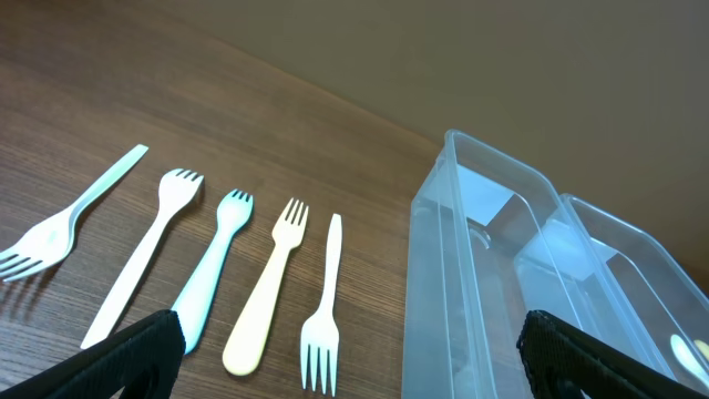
Input: how far to the pale white fork seen at (x=181, y=182) from the fingertips
[inches] Leave out the unit.
Output: 9.5
